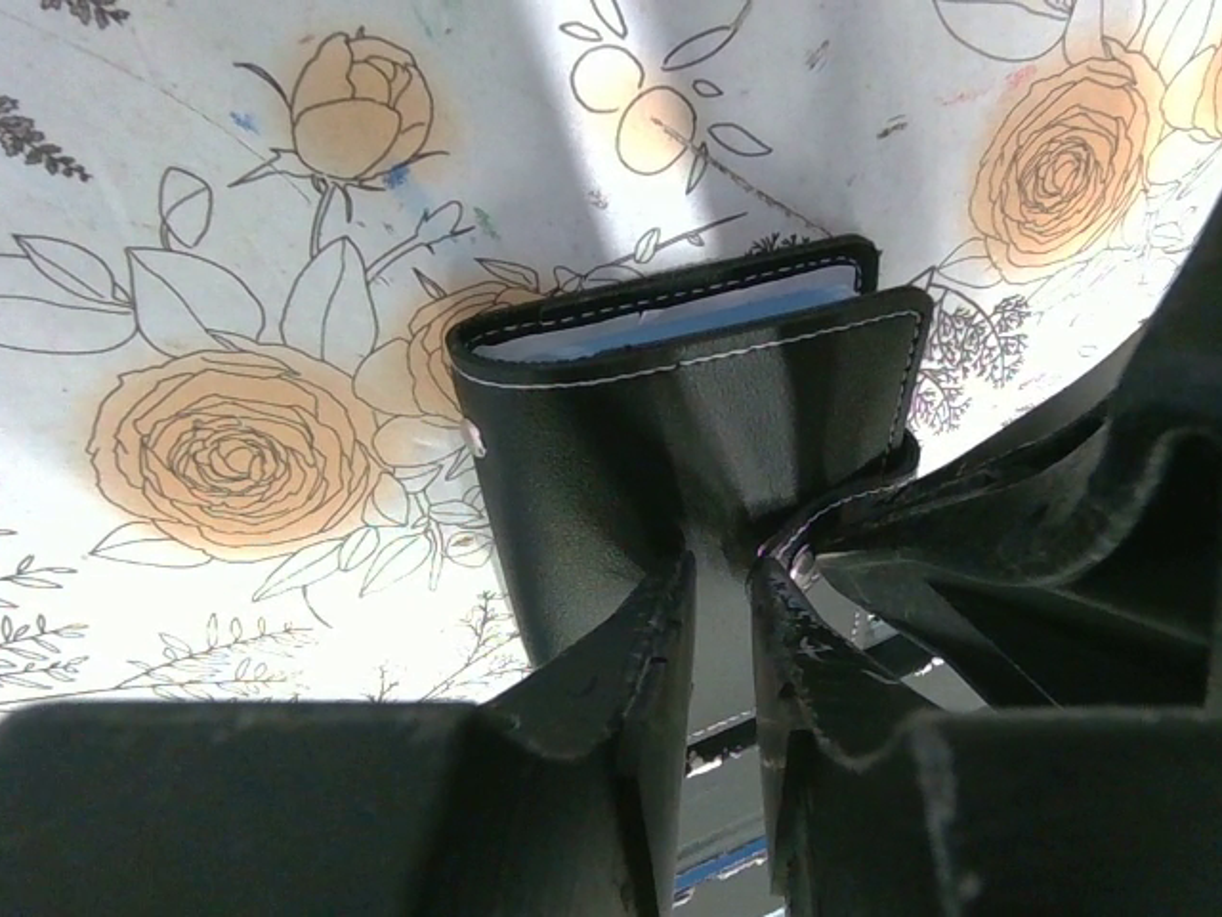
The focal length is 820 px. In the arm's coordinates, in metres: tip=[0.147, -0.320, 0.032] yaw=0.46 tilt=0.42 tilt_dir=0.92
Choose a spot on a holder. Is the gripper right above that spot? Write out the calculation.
Holder: pixel (682, 392)
Going straight down, the gripper lands at: (714, 561)
Error right in the image ≈ -0.006 m
Error up in the image ≈ 0.038 m
Image right, in the arm's axes = (cos(yaw), sin(yaw)) = (cos(0.46), sin(0.46)) = (0.896, 0.444)
Image up, in the arm's axes = (-sin(yaw), cos(yaw)) = (-0.444, 0.896)
Move = error right × image right + error up × image up = -0.006 × (0.896, 0.444) + 0.038 × (-0.444, 0.896) = (-0.022, 0.031) m
New position = tip + move = (0.147, -0.320) + (-0.022, 0.031) = (0.125, -0.289) m
Distance to move = √((-0.022)² + 0.031²) = 0.038 m
Lined up (within 0.02 m)? 0.038 ≥ 0.02, so no
